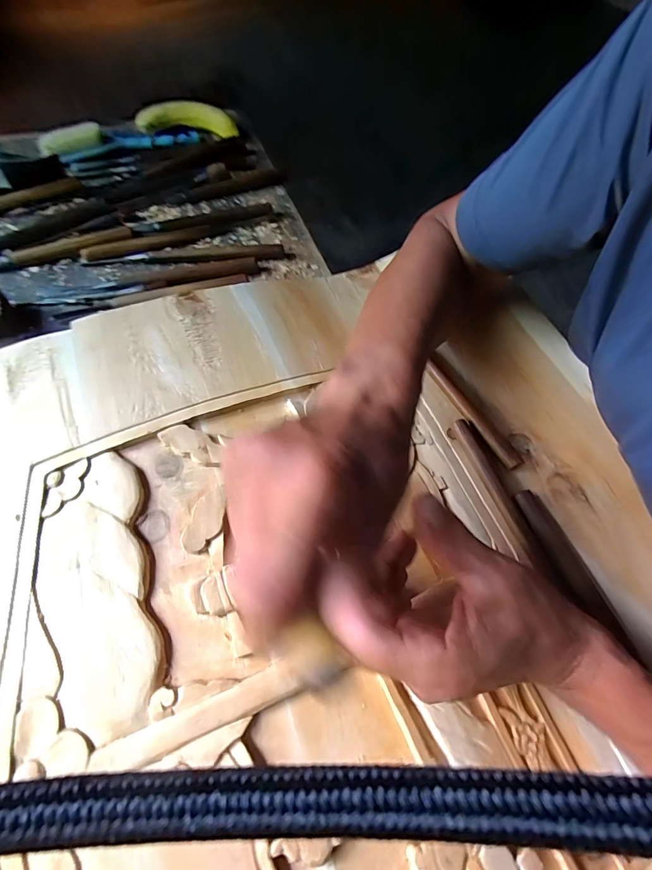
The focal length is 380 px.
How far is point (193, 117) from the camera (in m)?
0.573
